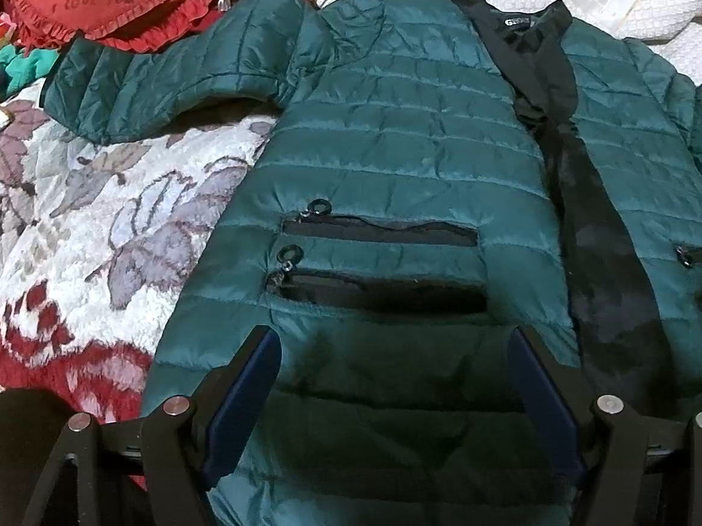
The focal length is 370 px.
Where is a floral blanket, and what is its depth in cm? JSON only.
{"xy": [86, 216], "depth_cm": 24.0}
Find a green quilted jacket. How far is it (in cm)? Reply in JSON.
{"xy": [402, 221], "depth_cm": 21.0}
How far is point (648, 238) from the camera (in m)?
0.209
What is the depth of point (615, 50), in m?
0.360
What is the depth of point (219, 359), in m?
0.152
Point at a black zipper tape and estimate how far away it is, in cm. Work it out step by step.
Pixel: (329, 289)
Edges: (266, 282), (486, 304)
Size in the image = √((486 - 266)² + (304 - 282)²) = 221 px
Real size ≈ 11.1 cm
Distance from the camera = focal length × real size / size in the image = 370 × 11.1 / 221 = 18.6 cm
